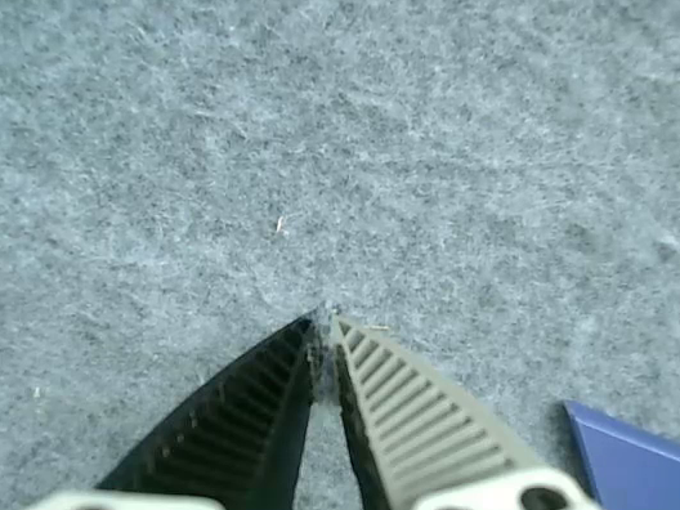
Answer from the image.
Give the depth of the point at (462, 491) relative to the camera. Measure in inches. Roughly 2.9 in.
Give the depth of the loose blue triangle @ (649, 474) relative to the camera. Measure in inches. Roughly 6.1 in.
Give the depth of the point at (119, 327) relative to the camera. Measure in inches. Roughly 6.1 in.
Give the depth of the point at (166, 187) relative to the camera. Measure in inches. Roughly 5.5 in.
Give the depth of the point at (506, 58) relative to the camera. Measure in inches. Roughly 5.0 in.
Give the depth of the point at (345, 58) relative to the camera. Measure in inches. Roughly 5.0 in.
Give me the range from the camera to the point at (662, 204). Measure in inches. 5.4 in, roughly.
